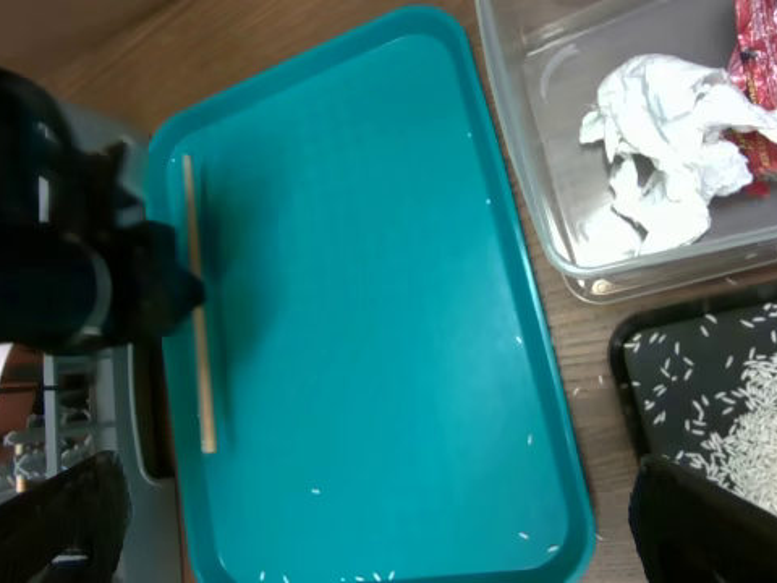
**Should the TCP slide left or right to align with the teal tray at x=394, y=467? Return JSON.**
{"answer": "right"}

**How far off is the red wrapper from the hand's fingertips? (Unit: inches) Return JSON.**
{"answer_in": 12.6}

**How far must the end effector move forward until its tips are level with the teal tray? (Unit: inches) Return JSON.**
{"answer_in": 8.3}

